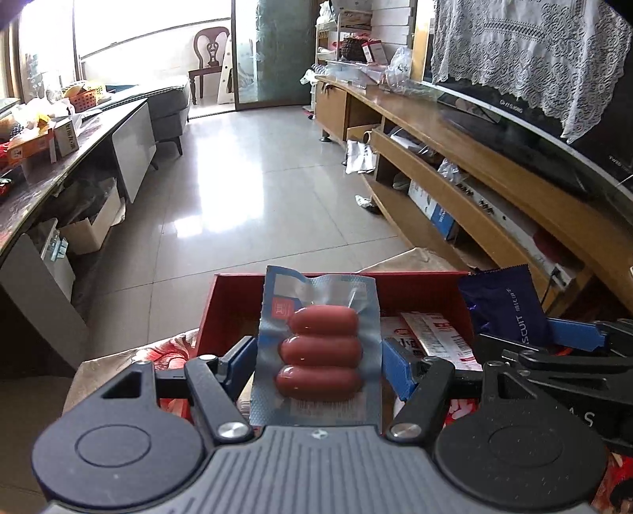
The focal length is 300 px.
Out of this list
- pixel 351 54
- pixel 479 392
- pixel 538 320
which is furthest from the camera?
pixel 351 54

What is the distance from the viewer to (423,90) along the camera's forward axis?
87.5 centimetres

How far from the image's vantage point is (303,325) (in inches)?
5.73

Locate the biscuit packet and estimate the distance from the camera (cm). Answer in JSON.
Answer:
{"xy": [505, 307], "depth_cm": 15.4}

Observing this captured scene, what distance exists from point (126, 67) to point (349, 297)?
3.664 m

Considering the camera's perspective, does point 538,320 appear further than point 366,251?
No

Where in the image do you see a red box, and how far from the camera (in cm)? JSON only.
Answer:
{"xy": [234, 305], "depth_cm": 30.2}

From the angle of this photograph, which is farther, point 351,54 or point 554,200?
point 351,54

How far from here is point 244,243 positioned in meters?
0.862

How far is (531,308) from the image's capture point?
0.515 feet

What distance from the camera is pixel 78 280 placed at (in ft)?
1.762

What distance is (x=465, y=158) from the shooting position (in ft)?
1.501

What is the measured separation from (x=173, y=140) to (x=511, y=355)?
5.430ft

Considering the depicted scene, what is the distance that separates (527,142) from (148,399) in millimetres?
863

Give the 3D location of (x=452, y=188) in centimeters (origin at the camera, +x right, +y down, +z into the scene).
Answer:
(26.2, -17.3, 52.6)

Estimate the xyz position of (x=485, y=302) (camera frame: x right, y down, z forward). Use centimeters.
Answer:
(9.7, 1.6, 15.3)

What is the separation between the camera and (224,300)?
0.290 meters

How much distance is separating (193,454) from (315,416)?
9.1 centimetres

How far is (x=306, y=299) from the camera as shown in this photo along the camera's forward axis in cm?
15.6
